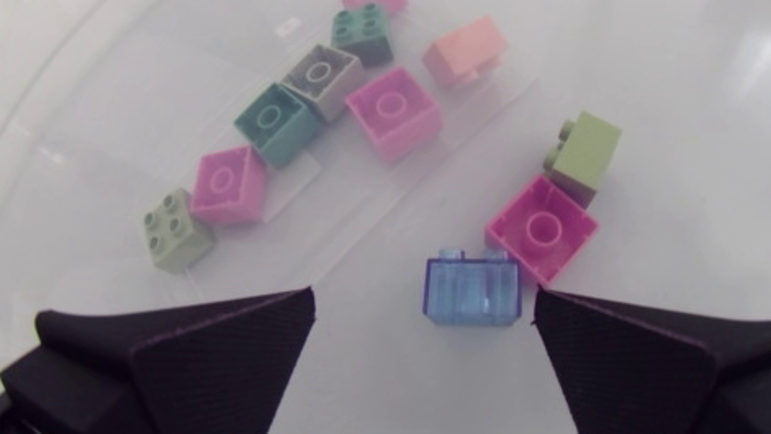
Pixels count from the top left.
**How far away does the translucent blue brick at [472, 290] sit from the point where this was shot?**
About 11.7 centimeters

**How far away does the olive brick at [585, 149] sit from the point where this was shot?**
About 12.9 centimeters

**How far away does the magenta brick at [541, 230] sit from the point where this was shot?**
About 13.3 centimeters

